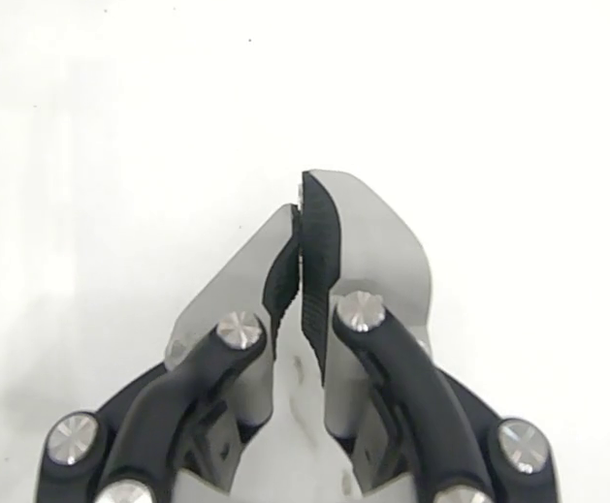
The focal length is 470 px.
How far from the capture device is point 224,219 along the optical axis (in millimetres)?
153

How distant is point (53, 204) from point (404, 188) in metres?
0.120

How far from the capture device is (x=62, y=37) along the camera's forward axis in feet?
0.501

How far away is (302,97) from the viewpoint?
0.163 meters

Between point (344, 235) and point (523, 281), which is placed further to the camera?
point (523, 281)

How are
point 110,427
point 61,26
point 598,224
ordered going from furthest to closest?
point 598,224 > point 61,26 > point 110,427

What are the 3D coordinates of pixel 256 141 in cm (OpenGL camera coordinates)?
(-1.5, 3.9, -15.8)

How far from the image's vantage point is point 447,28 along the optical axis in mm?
177

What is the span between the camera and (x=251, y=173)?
0.514 ft

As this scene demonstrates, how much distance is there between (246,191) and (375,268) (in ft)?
0.247

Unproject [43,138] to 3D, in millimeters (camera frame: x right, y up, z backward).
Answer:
(-88, 38, -148)

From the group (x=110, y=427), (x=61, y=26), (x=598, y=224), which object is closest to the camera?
(x=110, y=427)

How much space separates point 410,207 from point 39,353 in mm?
131

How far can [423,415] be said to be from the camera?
0.253 feet

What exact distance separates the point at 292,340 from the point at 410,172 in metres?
0.072

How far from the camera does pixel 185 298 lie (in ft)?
0.485

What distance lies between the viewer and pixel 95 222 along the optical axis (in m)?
0.147

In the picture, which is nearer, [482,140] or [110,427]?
[110,427]

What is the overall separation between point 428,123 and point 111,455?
0.148 metres

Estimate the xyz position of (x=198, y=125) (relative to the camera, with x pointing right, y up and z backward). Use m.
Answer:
(-0.036, 0.044, -0.156)

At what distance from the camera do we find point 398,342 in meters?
0.084

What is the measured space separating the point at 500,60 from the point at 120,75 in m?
0.146

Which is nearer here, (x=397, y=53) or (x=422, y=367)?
(x=422, y=367)
